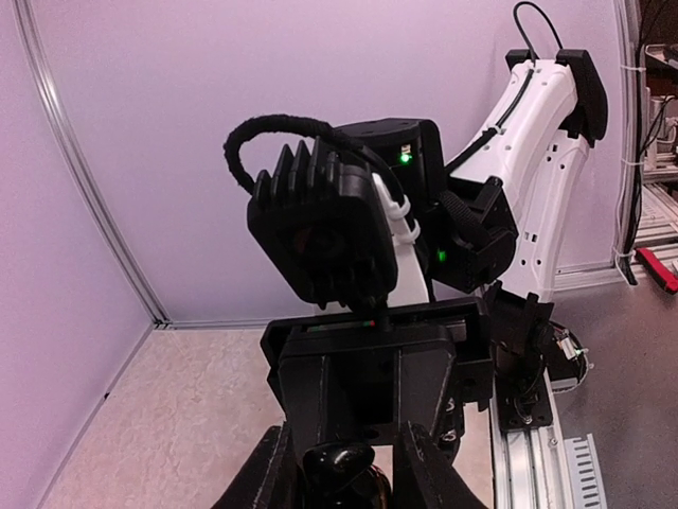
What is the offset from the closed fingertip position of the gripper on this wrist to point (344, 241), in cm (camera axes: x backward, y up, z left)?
(-1.0, 5.5, 0.0)

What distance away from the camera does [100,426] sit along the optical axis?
557 mm

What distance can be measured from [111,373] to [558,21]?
104.3 centimetres

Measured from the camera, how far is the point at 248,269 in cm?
72.8

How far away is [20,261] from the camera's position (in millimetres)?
511

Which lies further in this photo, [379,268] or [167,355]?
[167,355]

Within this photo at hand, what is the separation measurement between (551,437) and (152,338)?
79.1cm

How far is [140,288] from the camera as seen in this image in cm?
80.3

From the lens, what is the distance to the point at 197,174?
629 millimetres

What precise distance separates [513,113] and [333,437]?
0.939 ft

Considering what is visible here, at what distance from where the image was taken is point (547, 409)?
15.68 inches

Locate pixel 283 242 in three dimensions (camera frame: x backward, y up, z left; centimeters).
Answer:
(-10.5, 0.4, 1.6)

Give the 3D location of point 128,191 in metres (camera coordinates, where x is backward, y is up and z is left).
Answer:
(-0.677, 0.131, 0.433)

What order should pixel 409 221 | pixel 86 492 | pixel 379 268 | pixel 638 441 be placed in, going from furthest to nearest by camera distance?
pixel 86 492, pixel 638 441, pixel 409 221, pixel 379 268

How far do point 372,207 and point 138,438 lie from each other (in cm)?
64.3

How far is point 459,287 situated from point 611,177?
0.463 metres

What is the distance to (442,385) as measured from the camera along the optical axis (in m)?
0.118

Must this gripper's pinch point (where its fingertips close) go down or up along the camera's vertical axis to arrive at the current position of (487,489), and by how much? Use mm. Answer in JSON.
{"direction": "down", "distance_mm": 216}

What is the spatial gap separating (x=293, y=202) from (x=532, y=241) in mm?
352

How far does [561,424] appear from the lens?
1.240 ft

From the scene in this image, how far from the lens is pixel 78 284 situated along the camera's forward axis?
0.644 metres

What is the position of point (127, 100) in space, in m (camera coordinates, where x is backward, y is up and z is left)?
(-0.568, 0.283, 0.388)

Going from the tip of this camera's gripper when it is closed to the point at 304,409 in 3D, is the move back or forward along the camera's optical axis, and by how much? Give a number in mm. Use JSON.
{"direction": "forward", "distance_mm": 30}

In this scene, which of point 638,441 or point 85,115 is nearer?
point 638,441

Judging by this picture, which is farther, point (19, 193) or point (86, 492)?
point (19, 193)

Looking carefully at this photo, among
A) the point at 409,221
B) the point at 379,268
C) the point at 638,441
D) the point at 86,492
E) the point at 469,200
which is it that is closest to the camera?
the point at 379,268

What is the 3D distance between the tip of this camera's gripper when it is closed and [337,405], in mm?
39
